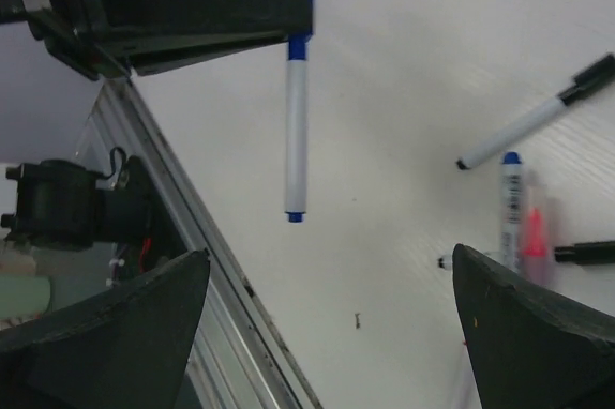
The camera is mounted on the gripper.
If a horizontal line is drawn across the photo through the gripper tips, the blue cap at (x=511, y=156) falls above it.
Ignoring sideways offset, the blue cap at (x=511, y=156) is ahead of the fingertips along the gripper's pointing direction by 8.8 centimeters.
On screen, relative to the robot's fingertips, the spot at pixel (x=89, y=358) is lower.
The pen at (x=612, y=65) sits 18.6 centimeters from the gripper's fingertips.
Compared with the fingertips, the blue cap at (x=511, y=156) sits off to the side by 9.9 centimeters to the right.
